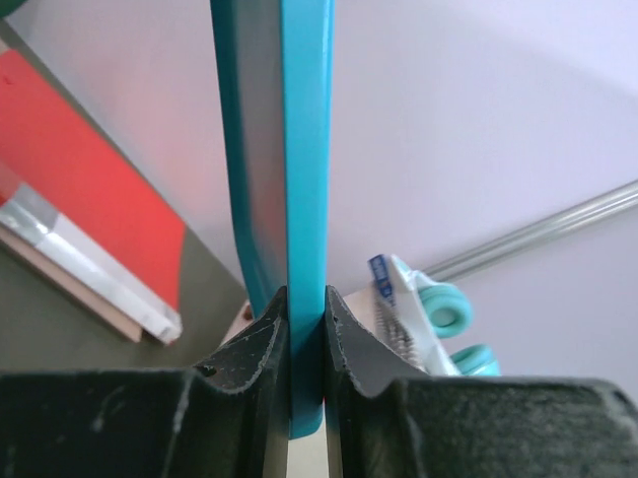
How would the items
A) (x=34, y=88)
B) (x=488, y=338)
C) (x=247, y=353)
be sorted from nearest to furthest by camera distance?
(x=247, y=353) < (x=34, y=88) < (x=488, y=338)

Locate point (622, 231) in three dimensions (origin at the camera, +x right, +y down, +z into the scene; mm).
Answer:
(529, -12, 686)

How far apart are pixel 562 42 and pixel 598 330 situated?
449 mm

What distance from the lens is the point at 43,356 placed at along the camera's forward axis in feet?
1.130

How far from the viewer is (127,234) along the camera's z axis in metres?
0.499

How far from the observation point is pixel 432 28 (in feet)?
1.749

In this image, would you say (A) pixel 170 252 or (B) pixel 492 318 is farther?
(B) pixel 492 318

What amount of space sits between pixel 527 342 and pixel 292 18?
72.9 cm

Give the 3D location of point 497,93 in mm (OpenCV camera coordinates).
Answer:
(266, -216, 589)

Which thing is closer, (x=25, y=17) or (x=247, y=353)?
(x=247, y=353)

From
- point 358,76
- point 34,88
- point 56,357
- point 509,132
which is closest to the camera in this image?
point 56,357

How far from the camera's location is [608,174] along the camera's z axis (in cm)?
67.9

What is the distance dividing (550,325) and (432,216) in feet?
0.883

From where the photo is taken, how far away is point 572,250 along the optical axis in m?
0.699

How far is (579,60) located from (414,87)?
0.239m

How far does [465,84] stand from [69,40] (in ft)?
1.780

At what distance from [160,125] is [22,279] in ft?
1.012

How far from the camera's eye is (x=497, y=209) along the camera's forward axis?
28.11 inches

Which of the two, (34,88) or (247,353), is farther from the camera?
(34,88)

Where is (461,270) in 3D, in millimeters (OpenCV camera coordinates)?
(268, 60, 751)

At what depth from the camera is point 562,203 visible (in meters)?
0.709

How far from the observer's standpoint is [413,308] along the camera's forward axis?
1.522 feet

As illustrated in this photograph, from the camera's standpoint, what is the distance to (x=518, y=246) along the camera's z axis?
2.369 ft
